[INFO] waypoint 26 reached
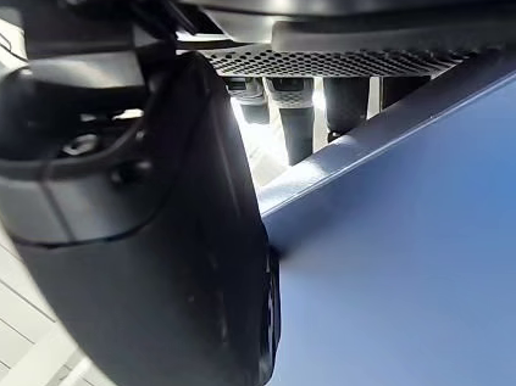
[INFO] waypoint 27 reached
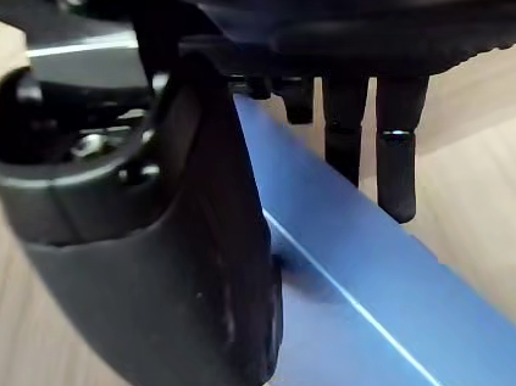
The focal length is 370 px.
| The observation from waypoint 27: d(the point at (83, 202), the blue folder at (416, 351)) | 79mm. |
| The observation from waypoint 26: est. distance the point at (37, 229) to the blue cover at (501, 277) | 92mm. |
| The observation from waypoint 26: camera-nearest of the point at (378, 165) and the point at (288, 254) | The point at (378, 165). |
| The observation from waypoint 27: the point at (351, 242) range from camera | 99mm. |
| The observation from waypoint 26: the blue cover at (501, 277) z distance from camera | 82mm. |
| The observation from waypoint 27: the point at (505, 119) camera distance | 320mm. |
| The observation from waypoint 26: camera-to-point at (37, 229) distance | 51mm. |
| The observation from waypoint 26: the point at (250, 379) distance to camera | 81mm. |
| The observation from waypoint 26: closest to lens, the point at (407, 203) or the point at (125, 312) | The point at (125, 312). |
